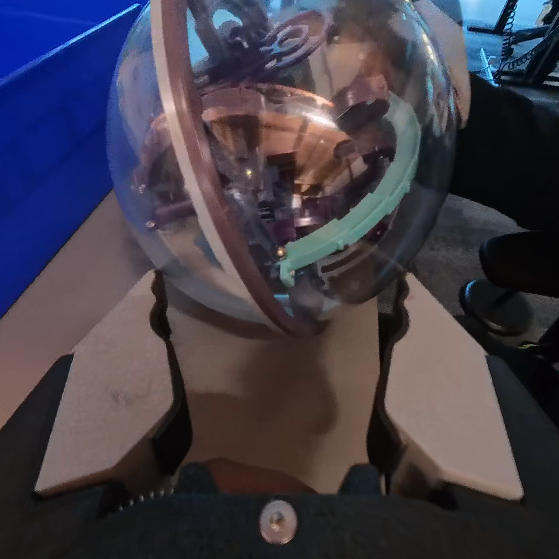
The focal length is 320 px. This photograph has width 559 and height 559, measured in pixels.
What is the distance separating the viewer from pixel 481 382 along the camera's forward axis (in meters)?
0.077

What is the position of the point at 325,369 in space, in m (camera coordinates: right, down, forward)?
(0.027, 0.054, 0.186)

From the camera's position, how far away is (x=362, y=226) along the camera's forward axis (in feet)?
0.325

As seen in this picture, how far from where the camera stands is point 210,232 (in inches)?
3.40

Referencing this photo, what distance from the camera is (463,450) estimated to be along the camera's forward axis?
62 mm

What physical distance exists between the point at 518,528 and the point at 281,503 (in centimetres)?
3.9

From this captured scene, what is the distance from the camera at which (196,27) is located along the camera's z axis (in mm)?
98

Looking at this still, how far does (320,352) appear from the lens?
193 mm

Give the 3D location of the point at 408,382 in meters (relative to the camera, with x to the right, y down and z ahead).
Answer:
(0.031, 0.025, 0.077)

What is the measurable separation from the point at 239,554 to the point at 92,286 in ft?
0.693

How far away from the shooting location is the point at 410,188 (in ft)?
0.351

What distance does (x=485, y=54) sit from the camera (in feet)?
9.109

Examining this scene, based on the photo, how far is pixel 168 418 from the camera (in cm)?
6.8

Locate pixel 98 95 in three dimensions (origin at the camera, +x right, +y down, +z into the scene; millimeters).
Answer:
(-127, -127, 235)

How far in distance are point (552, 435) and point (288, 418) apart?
12.3cm

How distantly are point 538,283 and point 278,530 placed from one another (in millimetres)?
374
